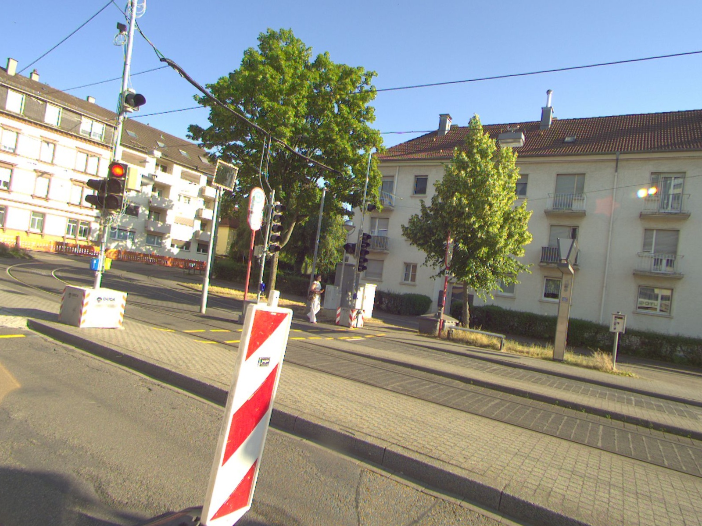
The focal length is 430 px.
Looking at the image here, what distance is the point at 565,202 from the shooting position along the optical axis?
24.4m

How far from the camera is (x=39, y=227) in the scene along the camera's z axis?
4284 cm

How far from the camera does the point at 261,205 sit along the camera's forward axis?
12661 mm

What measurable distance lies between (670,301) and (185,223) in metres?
50.3

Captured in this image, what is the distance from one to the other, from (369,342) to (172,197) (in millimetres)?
47631

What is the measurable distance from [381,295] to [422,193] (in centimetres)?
819

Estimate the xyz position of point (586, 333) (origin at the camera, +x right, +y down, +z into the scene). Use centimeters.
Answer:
(1077, 308, 1926)

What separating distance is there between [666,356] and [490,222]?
439 inches

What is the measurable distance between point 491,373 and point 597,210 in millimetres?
17722

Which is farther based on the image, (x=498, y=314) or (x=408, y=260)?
(x=408, y=260)

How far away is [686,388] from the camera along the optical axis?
1186 cm

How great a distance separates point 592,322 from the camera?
22.9 m

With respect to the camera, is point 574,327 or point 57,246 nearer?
point 574,327

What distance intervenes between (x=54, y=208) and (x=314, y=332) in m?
42.1

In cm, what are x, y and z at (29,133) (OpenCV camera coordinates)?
(-2972, -1148, 4165)

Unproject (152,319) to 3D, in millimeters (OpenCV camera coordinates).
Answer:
(-4817, 1325, 10719)

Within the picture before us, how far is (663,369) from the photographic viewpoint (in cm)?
1621

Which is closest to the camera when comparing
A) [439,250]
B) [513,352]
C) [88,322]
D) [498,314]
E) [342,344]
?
[88,322]

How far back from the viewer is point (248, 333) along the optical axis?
10627 millimetres

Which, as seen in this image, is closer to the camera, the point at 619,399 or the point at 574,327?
the point at 619,399

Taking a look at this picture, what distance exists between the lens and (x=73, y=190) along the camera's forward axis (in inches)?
1770

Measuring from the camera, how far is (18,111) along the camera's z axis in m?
41.0

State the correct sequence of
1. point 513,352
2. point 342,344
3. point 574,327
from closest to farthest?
point 342,344
point 513,352
point 574,327
